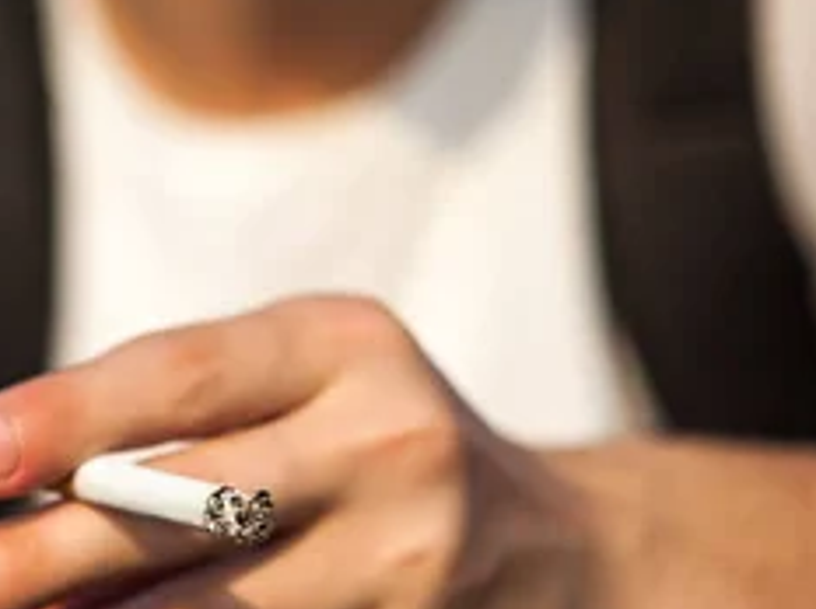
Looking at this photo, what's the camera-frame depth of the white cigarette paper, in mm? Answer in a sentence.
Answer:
The white cigarette paper lies at roughly 664 mm from the camera.
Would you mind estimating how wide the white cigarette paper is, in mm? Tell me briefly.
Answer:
The white cigarette paper is roughly 9 mm across.
